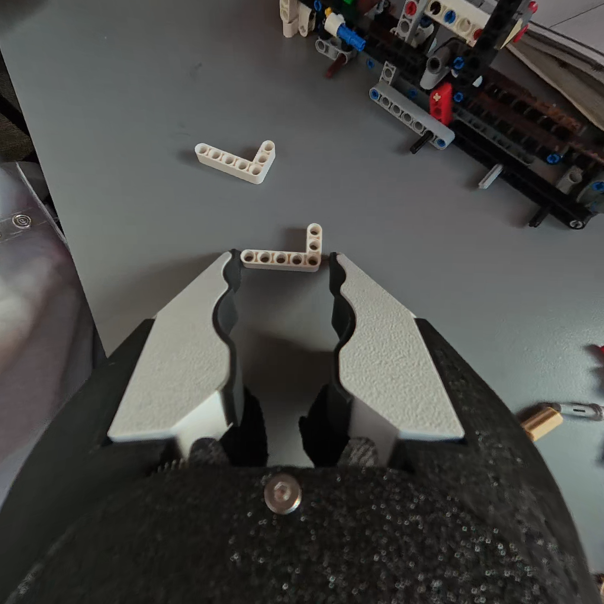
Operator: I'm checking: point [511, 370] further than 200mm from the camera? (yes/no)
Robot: No.
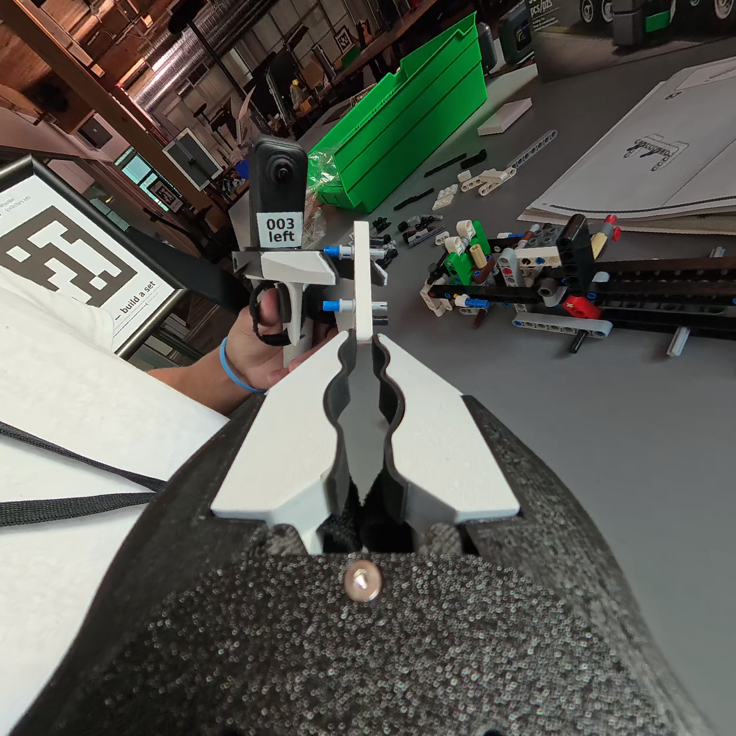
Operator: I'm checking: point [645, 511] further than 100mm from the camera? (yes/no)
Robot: Yes.
